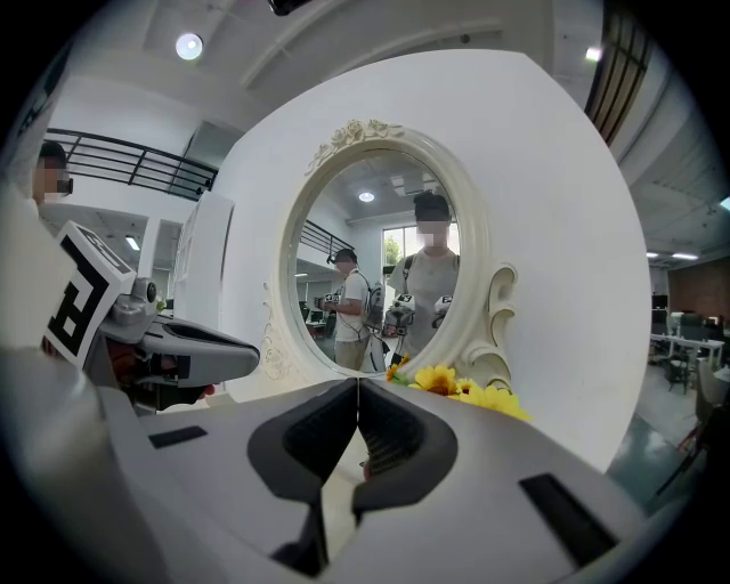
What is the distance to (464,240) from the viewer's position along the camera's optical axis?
0.24 m

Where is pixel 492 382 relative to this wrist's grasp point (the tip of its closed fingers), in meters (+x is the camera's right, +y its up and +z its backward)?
(0.213, -0.085, -0.111)

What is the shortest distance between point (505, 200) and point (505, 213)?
1.08 inches

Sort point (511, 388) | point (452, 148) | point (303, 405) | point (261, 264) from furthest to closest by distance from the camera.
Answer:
point (261, 264)
point (452, 148)
point (511, 388)
point (303, 405)

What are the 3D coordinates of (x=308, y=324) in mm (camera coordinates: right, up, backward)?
(-143, -79, -449)

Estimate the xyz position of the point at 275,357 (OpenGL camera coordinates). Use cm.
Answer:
(-25.2, -18.2, -45.7)

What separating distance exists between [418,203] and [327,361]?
0.41 m

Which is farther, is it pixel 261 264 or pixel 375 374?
pixel 261 264

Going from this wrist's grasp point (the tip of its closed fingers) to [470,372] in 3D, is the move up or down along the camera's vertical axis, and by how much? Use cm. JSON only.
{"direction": "down", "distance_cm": 6.7}

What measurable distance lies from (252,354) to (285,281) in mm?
384

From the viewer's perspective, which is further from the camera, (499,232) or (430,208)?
(430,208)

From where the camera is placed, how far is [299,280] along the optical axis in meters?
0.49

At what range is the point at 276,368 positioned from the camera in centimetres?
46.3

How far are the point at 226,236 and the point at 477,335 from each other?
5.129ft

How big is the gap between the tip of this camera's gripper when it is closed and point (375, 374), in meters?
0.27

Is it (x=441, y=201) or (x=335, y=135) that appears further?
(x=335, y=135)

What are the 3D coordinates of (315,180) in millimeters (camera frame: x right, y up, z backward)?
(-137, 339, -446)

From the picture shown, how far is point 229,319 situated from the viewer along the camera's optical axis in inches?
36.51

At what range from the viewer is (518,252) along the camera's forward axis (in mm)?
211

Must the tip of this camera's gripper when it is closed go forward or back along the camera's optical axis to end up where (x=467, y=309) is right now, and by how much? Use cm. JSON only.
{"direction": "forward", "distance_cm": 13.3}

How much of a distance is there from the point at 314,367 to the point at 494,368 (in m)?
0.37

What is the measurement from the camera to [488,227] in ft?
0.75

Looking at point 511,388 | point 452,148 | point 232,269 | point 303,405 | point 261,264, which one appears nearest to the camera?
point 303,405

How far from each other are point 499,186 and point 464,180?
6.3cm

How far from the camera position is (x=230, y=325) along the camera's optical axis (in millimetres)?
911

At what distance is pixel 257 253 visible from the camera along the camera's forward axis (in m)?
0.76

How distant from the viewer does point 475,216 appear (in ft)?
0.78
